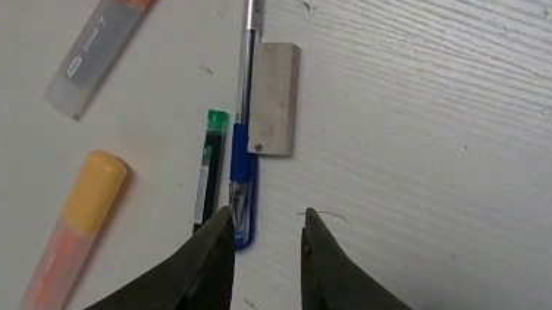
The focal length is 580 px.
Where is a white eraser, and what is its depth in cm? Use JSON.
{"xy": [276, 74], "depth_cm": 28.0}
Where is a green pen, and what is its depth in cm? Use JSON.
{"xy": [218, 125], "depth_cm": 29.6}
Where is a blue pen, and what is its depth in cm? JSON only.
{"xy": [242, 178], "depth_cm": 28.9}
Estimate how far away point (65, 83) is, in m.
0.32
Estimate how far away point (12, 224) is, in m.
0.35
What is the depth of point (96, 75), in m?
0.32
